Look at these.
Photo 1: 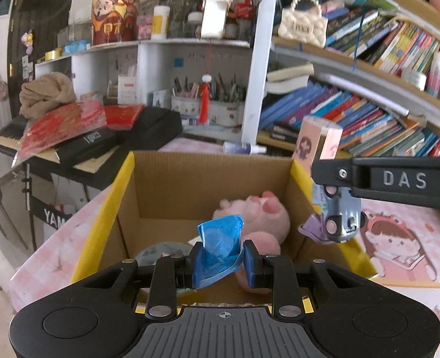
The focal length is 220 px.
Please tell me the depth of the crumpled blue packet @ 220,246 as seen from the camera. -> Approximately 128 mm.
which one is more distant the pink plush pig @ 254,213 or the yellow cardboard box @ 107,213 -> The pink plush pig.
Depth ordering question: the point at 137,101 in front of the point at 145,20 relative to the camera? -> No.
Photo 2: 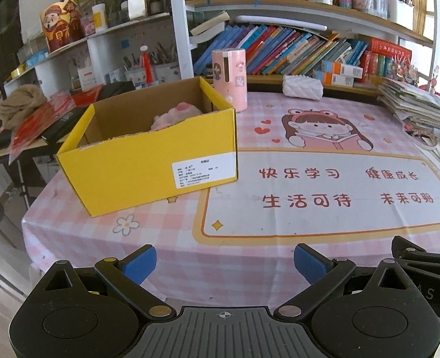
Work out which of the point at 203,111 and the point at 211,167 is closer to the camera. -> The point at 211,167.
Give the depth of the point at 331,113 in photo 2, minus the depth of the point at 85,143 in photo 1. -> 85 mm.
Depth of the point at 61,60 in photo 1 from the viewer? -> Approximately 826 mm.
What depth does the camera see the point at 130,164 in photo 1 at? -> Approximately 265 mm.
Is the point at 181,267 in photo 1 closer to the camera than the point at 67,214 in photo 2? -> Yes.
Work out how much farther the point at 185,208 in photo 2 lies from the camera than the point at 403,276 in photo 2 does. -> Approximately 238 mm.
